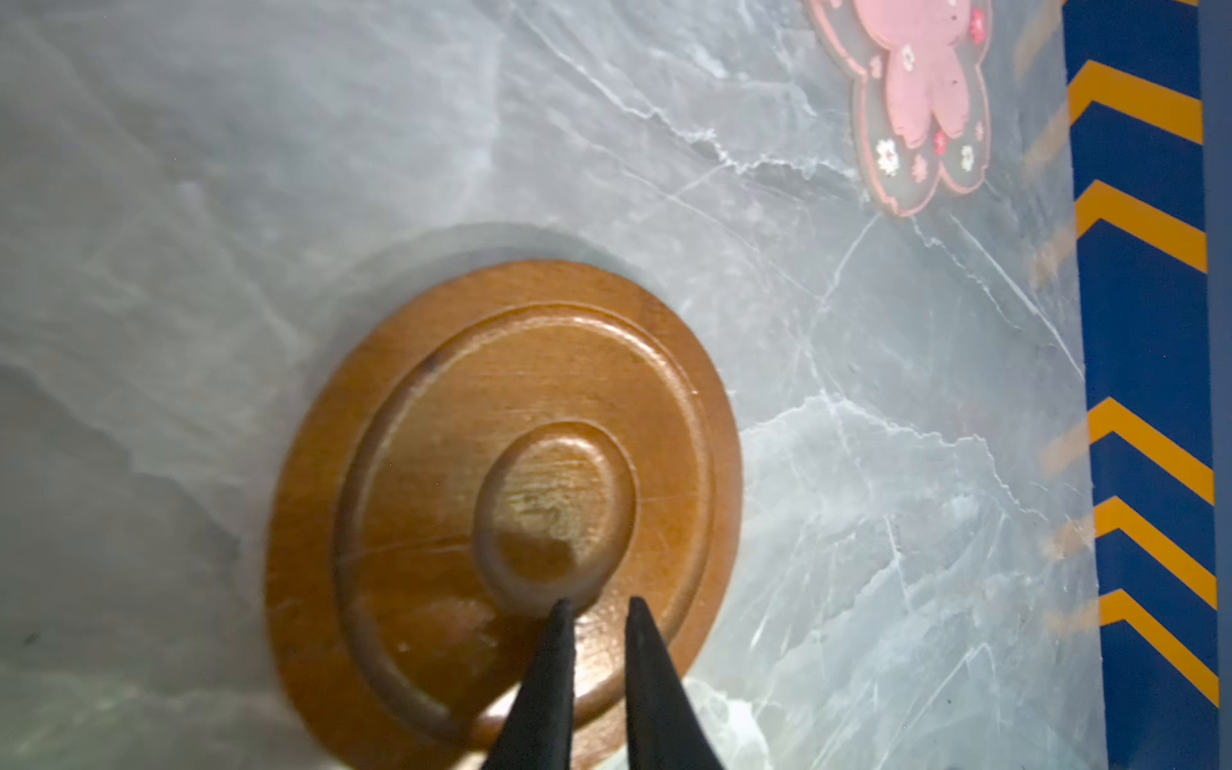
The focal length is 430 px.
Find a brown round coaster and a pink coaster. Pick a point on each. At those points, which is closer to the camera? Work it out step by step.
Brown round coaster: at (515, 455), depth ≈ 9.3 cm
Pink coaster: at (908, 46), depth ≈ 18.6 cm
Depths: 9.3 < 18.6
Closer to the camera: brown round coaster
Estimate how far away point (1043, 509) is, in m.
0.278
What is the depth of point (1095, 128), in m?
0.333
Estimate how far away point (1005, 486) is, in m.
0.247
